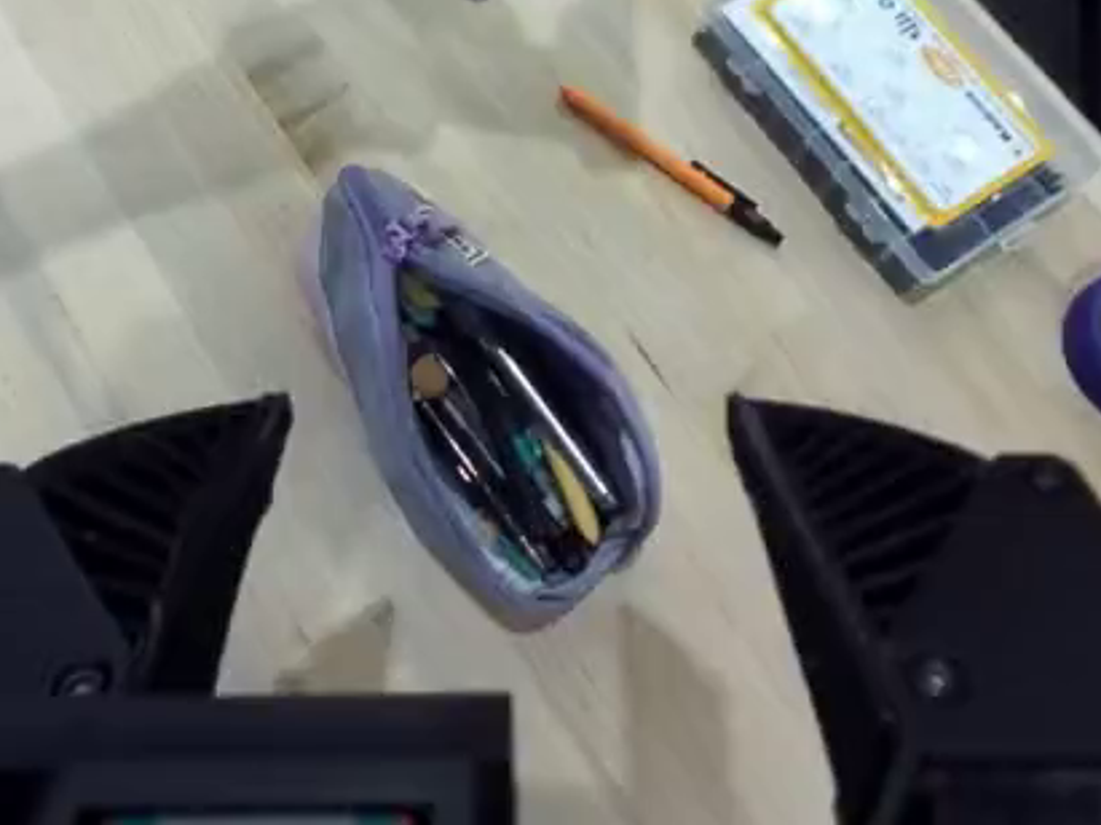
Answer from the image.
Prompt: How long is it, the bag?
1. 0.378 metres
2. 0.111 metres
3. 0.699 metres
4. 0.205 metres
Response: 4

Prompt: Can the hand, opened 0.077 metres, get around the bag?
1. No
2. Yes
Response: 1

Prompt: From where the camera stands, is the orange pen seen at x=687, y=172 or the bag closer?
1. the bag
2. the orange pen
Response: 1

